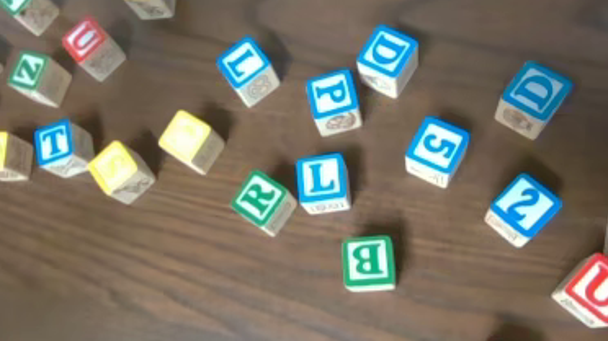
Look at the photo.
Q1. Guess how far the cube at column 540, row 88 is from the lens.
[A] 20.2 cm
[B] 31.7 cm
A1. B

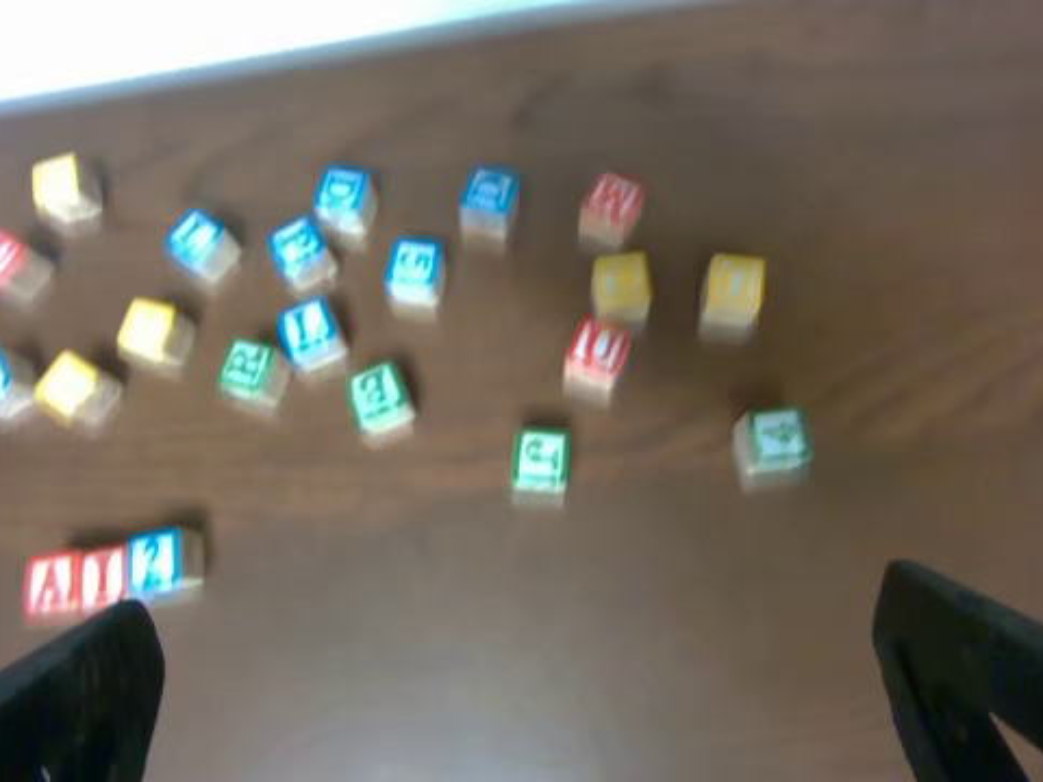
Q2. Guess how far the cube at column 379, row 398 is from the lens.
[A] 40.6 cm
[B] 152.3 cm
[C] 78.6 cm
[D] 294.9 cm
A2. A

